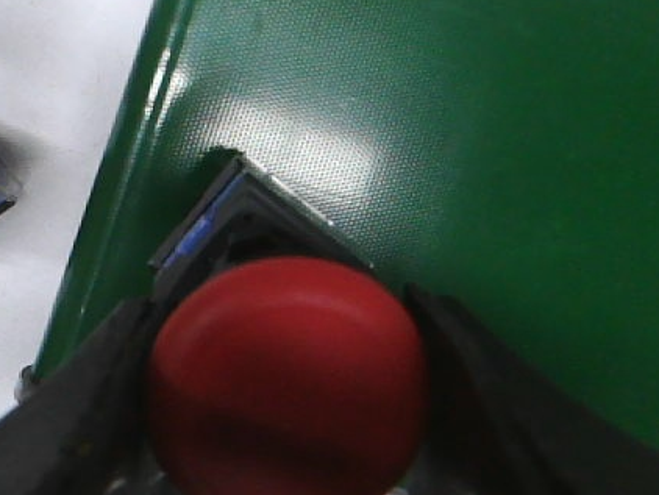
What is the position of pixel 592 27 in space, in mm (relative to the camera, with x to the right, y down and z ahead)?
(65, -55, 191)

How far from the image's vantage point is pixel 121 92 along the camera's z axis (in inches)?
9.34

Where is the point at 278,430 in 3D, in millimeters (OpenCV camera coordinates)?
(-7, 24, 103)

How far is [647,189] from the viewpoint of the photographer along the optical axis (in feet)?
0.661

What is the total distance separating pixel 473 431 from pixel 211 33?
0.375ft

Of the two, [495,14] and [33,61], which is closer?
[495,14]

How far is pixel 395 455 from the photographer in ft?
0.352

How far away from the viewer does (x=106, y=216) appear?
0.583 feet

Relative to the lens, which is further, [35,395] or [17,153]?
[17,153]

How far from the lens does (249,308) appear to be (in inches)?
4.05

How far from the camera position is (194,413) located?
0.102m

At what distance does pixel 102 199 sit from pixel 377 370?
9.9cm

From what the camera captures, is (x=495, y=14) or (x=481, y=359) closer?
(x=481, y=359)

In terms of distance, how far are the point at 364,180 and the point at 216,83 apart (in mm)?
43

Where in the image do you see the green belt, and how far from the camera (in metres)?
(516, 114), 0.191 metres

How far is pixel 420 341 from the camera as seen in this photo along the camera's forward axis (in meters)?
0.114

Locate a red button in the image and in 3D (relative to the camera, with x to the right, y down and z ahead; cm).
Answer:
[288,394], at (-0.6, 1.9, 10.3)

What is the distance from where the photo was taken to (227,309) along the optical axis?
4.05 inches

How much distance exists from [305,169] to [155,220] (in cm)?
3.8
